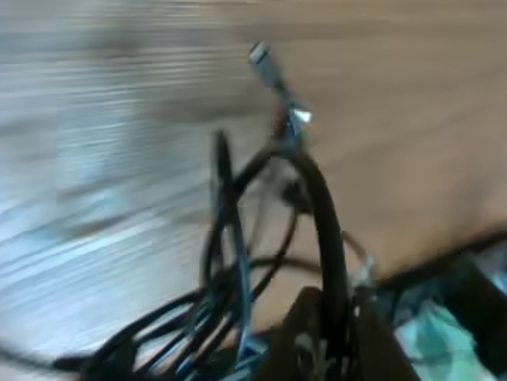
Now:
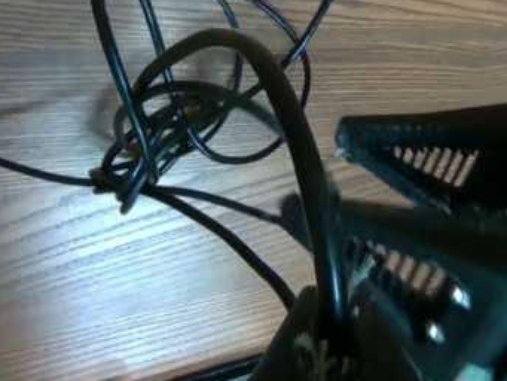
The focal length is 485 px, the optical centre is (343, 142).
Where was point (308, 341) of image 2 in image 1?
on the gripper
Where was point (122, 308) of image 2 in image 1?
[80, 325]
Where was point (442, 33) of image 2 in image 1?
[429, 5]
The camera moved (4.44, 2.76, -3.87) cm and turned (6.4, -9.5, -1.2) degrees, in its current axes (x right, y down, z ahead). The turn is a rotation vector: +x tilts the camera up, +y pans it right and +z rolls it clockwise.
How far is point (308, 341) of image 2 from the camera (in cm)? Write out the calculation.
In image 1: it moves with the camera, so can't triangulate
Depth by eye ≈ 7.0 cm
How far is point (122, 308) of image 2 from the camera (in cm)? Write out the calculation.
In image 1: (80, 325)
Lens distortion: small
With the camera's turn undone = (80, 325) rotated by (-6.4, 9.5, 1.2) degrees = (163, 369)
Shift in y = 369 - 308 = 61 px
Pixels from centre = 369 - 142 = 227 px
Depth = (focal length × move down - pixels from centre × move ahead) / shift = (485 × 2.76 - 227 × (-3.87)) / 61 = (1338.6 - (-878.49)) / 61 = 2217.09 / 61 = 36.3 cm
